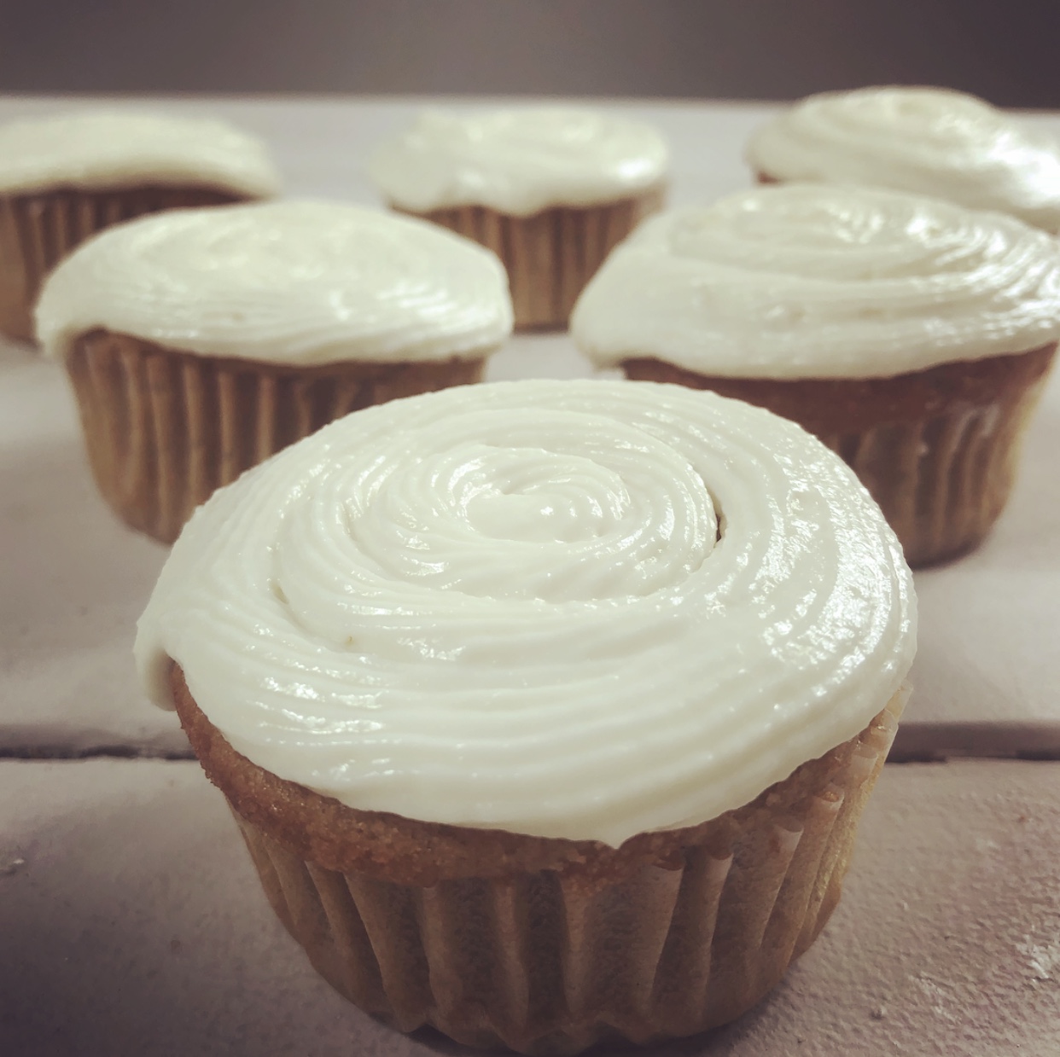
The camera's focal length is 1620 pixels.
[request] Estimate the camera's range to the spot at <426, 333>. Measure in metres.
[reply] 0.230
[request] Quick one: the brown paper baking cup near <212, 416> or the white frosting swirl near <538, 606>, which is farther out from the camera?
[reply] brown paper baking cup
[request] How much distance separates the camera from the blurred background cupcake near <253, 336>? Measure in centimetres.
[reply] 22.4
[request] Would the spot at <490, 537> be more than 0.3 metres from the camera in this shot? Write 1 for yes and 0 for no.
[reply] 0
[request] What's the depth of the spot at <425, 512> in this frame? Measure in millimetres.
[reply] 178
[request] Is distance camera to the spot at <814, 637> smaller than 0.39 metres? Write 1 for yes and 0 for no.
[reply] 1
